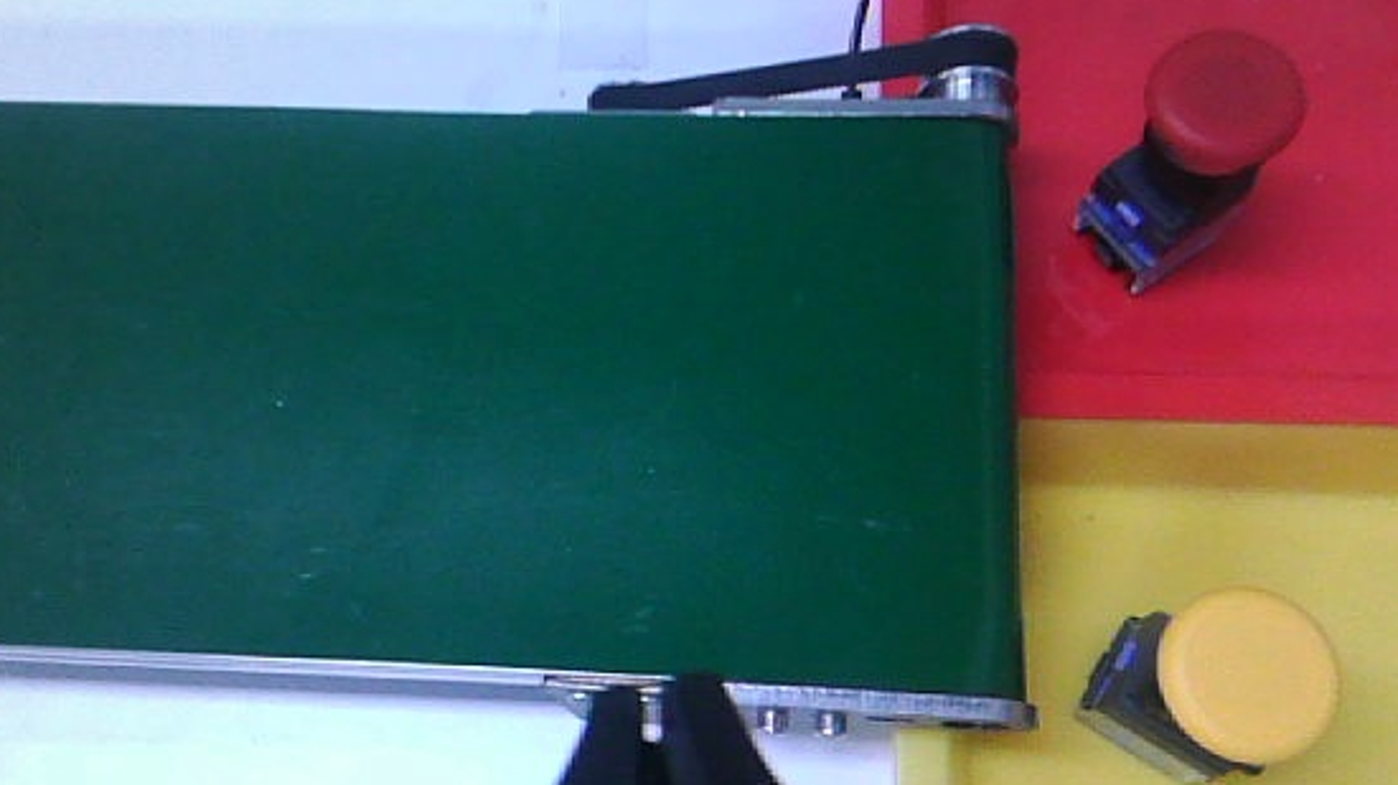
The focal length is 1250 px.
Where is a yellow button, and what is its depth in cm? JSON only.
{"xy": [1246, 661], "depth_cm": 27.3}
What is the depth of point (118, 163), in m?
0.337
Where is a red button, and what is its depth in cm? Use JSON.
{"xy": [1223, 90], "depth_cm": 31.2}
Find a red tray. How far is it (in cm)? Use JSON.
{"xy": [1325, 316], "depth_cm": 37.5}
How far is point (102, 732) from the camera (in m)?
0.365
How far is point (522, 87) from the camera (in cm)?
42.1
